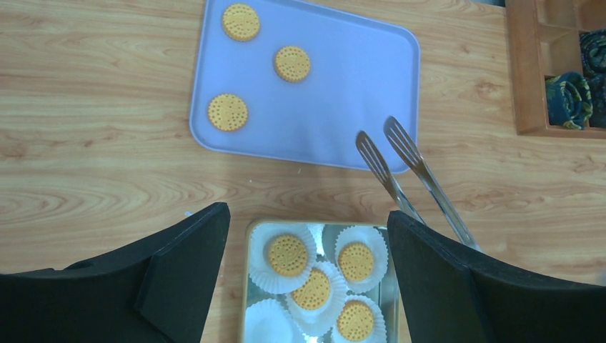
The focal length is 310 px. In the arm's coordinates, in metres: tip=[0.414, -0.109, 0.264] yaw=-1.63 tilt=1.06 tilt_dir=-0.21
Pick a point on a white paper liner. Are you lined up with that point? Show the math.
White paper liner: at (276, 284)
Going straight down, the gripper lands at: (263, 220)
Error right in the picture ≈ 0.021 m
Error up in the picture ≈ -0.072 m
Picture right, in the arm's axes = (cos(yaw), sin(yaw)) = (cos(-1.63), sin(-1.63)) = (-0.059, -0.998)
Picture up, in the arm's axes = (-sin(yaw), cos(yaw)) = (0.998, -0.059)
Move = error right × picture right + error up × picture up = 0.021 × (-0.059, -0.998) + (-0.072) × (0.998, -0.059) = (-0.073, -0.017) m
New position = tip + move = (0.414, -0.109) + (-0.073, -0.017) = (0.341, -0.126) m
Length of the move = √((-0.073)² + (-0.017)²) = 0.075 m
Lined up (within 0.02 m)? 0.075 ≥ 0.02, so no
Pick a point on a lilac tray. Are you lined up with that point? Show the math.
Lilac tray: at (310, 114)
Going straight down, the gripper lands at: (263, 220)
Error right in the picture ≈ 0.062 m
Error up in the picture ≈ 0.143 m
Picture right, in the arm's axes = (cos(yaw), sin(yaw)) = (cos(-1.63), sin(-1.63)) = (-0.059, -0.998)
Picture up, in the arm's axes = (-sin(yaw), cos(yaw)) = (0.998, -0.059)
Move = error right × picture right + error up × picture up = 0.062 × (-0.059, -0.998) + 0.143 × (0.998, -0.059) = (0.139, -0.070) m
New position = tip + move = (0.414, -0.109) + (0.139, -0.070) = (0.553, -0.179) m
Length of the move = √(0.139² + (-0.070)²) = 0.156 m
Lined up (within 0.02 m)? 0.156 ≥ 0.02, so no
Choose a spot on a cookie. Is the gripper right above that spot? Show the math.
Cookie: at (291, 61)
Going straight down, the gripper lands at: (263, 220)
Error right in the picture ≈ 0.031 m
Error up in the picture ≈ 0.211 m
Picture right, in the arm's axes = (cos(yaw), sin(yaw)) = (cos(-1.63), sin(-1.63)) = (-0.059, -0.998)
Picture up, in the arm's axes = (-sin(yaw), cos(yaw)) = (0.998, -0.059)
Move = error right × picture right + error up × picture up = 0.031 × (-0.059, -0.998) + 0.211 × (0.998, -0.059) = (0.209, -0.043) m
New position = tip + move = (0.414, -0.109) + (0.209, -0.043) = (0.623, -0.152) m
Length of the move = √(0.209² + (-0.043)²) = 0.213 m
Lined up (within 0.02 m)? 0.213 ≥ 0.02, so no
